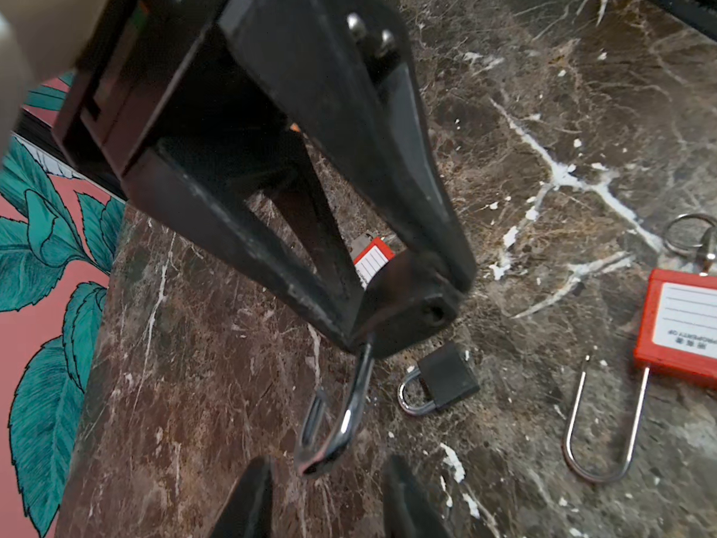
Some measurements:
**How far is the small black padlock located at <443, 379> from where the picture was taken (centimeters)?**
About 25.8cm

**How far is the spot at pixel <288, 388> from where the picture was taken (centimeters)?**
About 33.3cm

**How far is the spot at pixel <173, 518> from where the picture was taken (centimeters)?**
About 34.1cm

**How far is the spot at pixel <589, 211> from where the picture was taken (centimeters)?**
About 26.5cm

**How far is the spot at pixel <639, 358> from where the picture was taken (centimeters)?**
About 20.5cm

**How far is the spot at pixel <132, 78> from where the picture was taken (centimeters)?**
About 8.5cm

